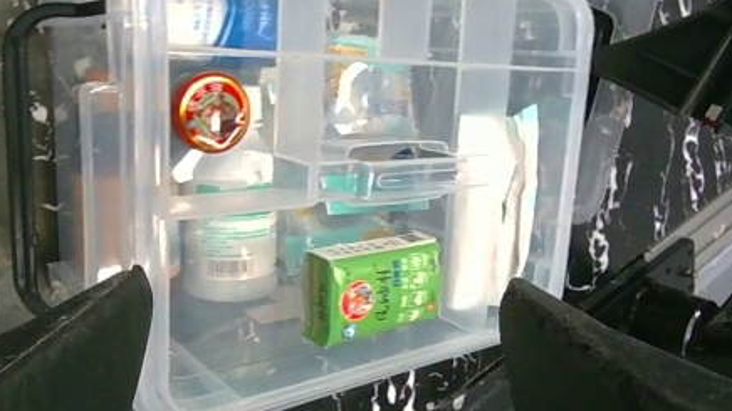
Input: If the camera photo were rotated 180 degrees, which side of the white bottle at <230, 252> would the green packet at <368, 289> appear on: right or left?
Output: Left
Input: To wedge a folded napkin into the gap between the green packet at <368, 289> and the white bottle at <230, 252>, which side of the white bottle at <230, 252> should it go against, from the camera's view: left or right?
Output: Right
